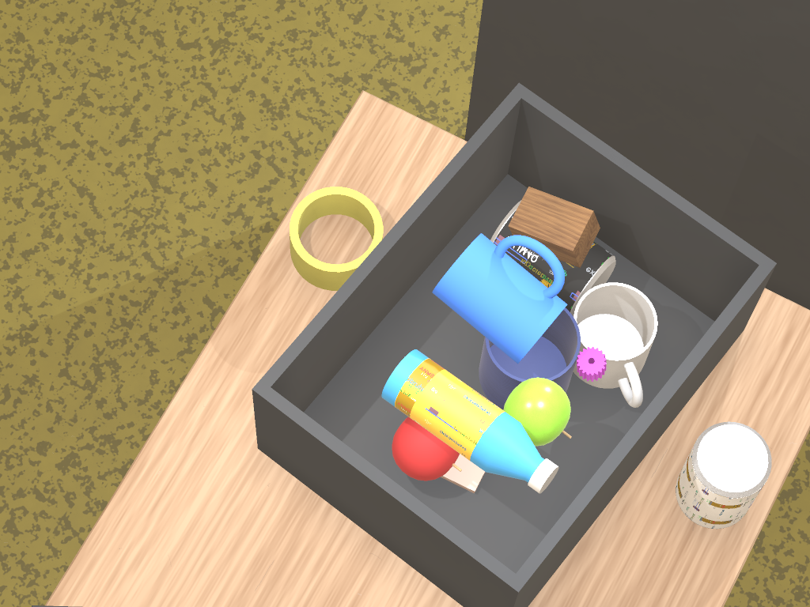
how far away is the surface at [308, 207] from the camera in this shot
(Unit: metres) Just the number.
2.13
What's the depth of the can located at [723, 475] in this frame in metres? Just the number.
1.97
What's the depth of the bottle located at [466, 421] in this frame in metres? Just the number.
1.93
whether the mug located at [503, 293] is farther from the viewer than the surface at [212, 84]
No.
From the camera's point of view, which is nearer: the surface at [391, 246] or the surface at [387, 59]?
surface at [391, 246]
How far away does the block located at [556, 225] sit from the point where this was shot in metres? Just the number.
2.04
